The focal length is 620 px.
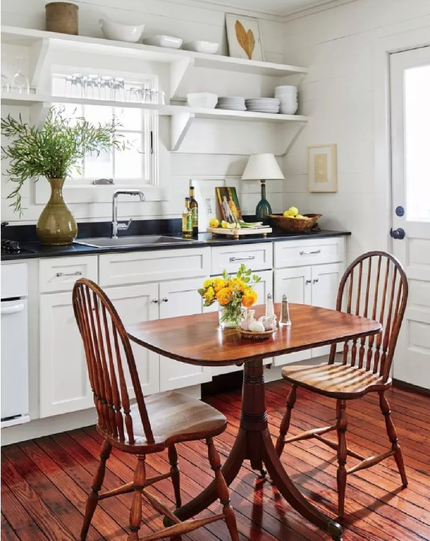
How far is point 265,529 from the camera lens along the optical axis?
2.28 m

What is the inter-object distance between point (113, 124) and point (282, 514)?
2.40 metres

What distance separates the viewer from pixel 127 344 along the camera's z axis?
1788 mm

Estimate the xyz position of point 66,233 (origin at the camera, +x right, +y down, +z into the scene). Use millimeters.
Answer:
(-810, -202, 3367)

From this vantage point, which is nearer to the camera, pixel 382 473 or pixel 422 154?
pixel 382 473

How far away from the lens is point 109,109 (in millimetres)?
3955

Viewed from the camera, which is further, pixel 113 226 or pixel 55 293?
pixel 113 226

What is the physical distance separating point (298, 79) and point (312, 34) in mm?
331

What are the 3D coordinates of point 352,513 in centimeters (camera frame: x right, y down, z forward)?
(53, 94, 240)

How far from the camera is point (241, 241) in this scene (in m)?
3.75

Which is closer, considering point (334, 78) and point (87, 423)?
point (87, 423)

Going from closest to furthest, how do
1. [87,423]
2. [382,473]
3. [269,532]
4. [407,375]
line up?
[269,532], [382,473], [87,423], [407,375]

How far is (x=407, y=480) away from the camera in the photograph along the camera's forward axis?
8.66 ft

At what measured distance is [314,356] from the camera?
426cm

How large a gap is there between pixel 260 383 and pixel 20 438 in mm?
1498

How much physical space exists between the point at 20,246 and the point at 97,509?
156 centimetres

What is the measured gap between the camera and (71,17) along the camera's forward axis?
3.49 m

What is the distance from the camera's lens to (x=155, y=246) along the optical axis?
338 cm

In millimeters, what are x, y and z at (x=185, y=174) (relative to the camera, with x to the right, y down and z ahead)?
(-204, -664, 4273)

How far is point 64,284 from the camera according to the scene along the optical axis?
312cm

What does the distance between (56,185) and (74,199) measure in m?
0.44

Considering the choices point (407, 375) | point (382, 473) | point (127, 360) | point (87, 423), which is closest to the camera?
point (127, 360)

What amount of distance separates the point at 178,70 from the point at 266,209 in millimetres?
1170
